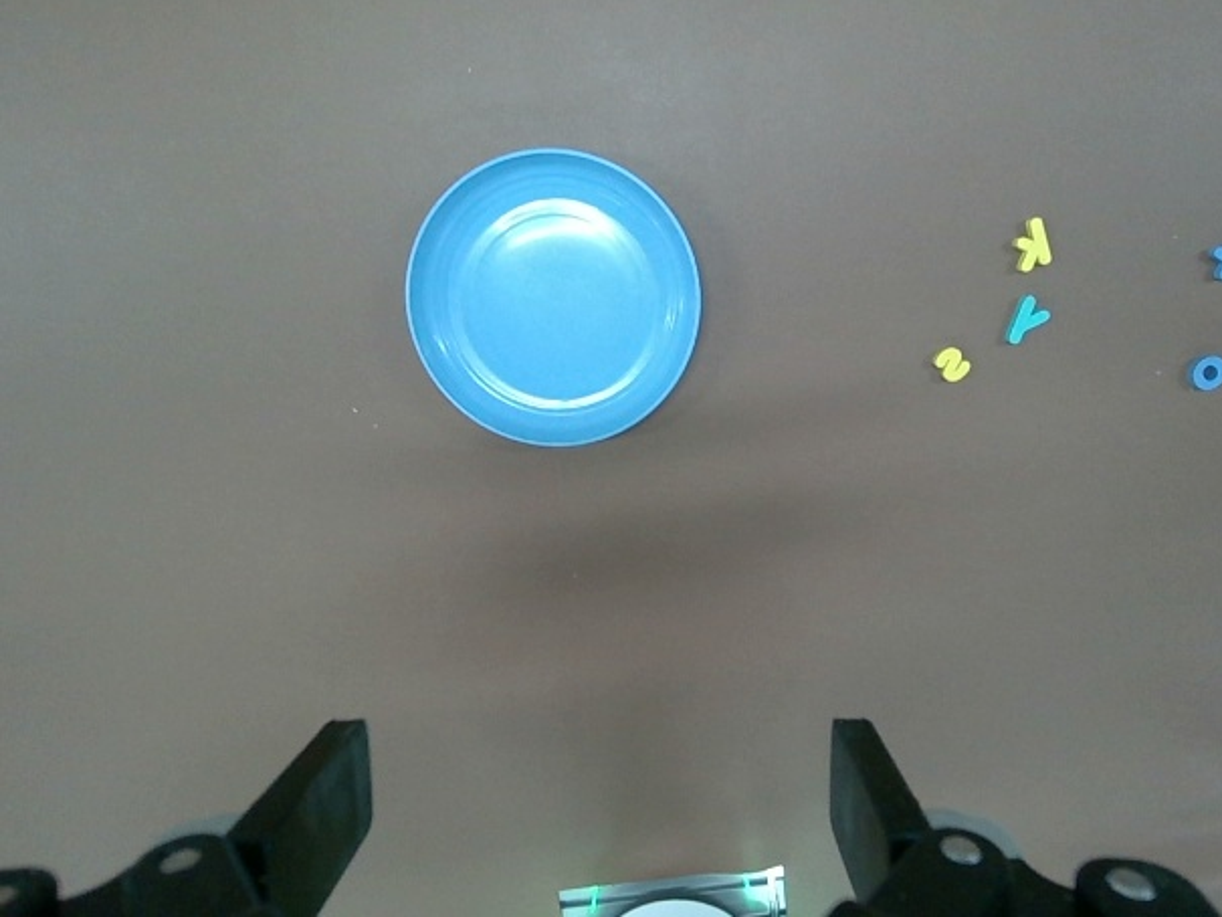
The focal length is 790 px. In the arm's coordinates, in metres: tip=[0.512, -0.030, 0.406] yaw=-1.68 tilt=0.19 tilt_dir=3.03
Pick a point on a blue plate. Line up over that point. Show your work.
Blue plate: at (556, 297)
Going straight down, the gripper lands at: (636, 373)
Error right in the picture ≈ -0.054 m
Error up in the picture ≈ 0.054 m
Picture right, in the arm's axes = (cos(yaw), sin(yaw)) = (cos(-1.68), sin(-1.68)) = (-0.109, -0.994)
Picture up, in the arm's axes = (-sin(yaw), cos(yaw)) = (0.994, -0.109)
Move = error right · picture right + error up · picture up = -0.054 · (-0.109, -0.994) + 0.054 · (0.994, -0.109) = (0.060, 0.048) m
Goal = tip + move = (0.512, -0.030) + (0.060, 0.048) = (0.572, 0.018) m
Length of the move = √(0.060² + 0.048²) = 0.077 m
Already lined up (within 0.02 m)? 0.077 ≥ 0.02, so no
